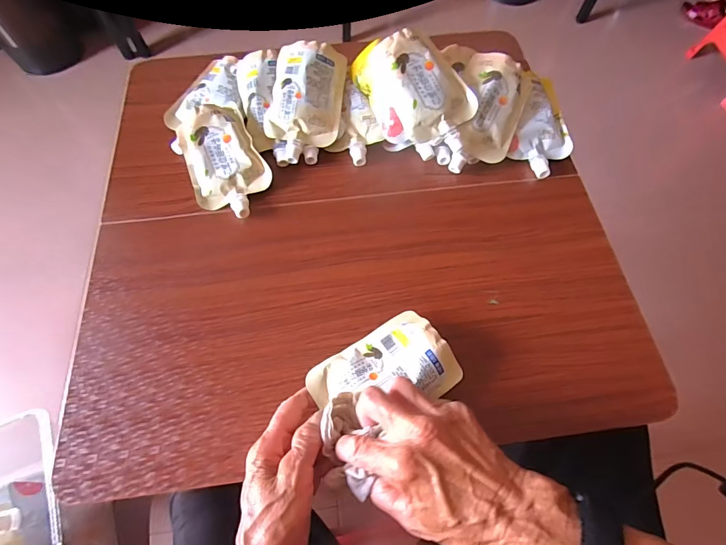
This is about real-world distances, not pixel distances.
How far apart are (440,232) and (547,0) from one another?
1.772 m

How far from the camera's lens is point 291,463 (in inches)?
11.20

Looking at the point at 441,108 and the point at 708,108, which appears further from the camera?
the point at 708,108

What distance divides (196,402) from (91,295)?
0.558 feet

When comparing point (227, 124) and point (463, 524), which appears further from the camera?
point (227, 124)

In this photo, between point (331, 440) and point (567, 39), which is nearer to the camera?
point (331, 440)

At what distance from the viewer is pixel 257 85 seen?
1.604ft

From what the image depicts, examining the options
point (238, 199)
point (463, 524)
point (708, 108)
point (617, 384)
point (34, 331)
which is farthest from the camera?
point (708, 108)

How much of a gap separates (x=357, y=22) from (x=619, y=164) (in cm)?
140.0

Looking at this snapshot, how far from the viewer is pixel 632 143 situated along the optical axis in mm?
1752

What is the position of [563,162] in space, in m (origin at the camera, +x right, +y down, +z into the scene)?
(0.254, -0.140, 0.486)

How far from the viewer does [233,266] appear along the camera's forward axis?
0.432 m

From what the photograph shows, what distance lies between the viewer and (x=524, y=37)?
1.714 metres

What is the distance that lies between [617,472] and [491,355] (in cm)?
16.6

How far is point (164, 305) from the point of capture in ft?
1.357

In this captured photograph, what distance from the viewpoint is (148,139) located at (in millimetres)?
515

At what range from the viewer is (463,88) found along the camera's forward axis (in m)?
0.456

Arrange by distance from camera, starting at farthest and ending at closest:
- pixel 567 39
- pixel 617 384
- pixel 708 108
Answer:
1. pixel 567 39
2. pixel 708 108
3. pixel 617 384

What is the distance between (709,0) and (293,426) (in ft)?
7.416

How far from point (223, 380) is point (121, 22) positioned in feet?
5.016

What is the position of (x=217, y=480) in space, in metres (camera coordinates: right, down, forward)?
(-0.126, 0.181, 0.334)

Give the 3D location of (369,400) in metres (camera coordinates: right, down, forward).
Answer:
(0.005, 0.095, 0.284)

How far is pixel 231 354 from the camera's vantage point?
0.384 metres
